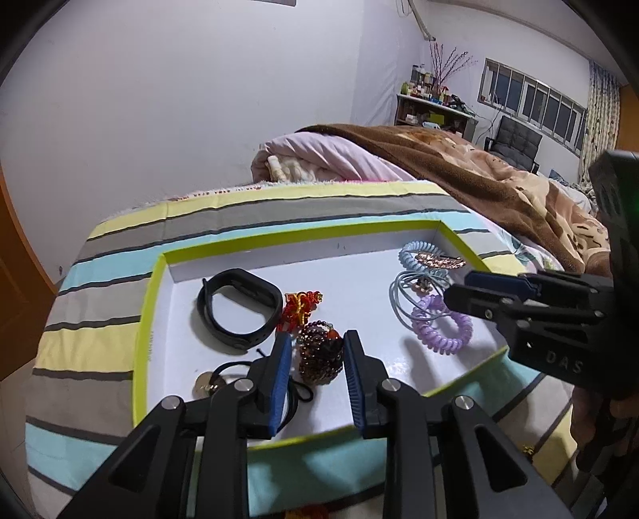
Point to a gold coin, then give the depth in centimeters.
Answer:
(206,385), 12.5 centimeters

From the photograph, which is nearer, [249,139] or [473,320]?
[473,320]

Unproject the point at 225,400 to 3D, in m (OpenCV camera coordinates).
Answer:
(-0.029, 0.041, 0.068)

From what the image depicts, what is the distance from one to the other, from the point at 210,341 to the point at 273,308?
52mm

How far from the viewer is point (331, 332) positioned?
14.8cm

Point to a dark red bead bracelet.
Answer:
(320, 353)

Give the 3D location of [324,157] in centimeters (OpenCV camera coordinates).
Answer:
(2.1, -27.3, 52.8)

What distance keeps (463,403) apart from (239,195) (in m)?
0.325

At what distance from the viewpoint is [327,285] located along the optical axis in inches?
8.02

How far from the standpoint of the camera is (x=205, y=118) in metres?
0.896

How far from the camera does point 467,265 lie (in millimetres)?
211

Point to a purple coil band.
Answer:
(443, 329)

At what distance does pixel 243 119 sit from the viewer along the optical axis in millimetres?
1032

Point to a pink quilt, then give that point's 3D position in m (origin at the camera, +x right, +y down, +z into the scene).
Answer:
(320, 156), at (0.011, -0.278, 0.531)

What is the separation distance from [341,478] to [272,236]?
183 mm

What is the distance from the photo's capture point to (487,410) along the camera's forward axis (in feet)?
0.413

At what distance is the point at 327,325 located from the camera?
0.158m

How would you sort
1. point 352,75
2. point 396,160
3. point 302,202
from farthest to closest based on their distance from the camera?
point 352,75 → point 396,160 → point 302,202

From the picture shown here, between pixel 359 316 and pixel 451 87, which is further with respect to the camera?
pixel 451 87

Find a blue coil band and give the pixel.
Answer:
(419,246)

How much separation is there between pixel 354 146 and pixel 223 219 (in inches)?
15.86

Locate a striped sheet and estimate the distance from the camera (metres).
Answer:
[120,256], 0.212 metres

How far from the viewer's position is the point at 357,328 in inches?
6.90
